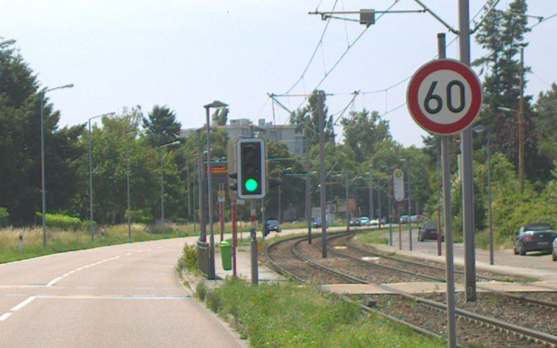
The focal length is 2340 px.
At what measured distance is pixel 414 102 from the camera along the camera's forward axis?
1825 centimetres

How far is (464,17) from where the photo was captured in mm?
47713

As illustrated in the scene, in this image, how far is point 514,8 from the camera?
157 ft

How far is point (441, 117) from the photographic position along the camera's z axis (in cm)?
1834
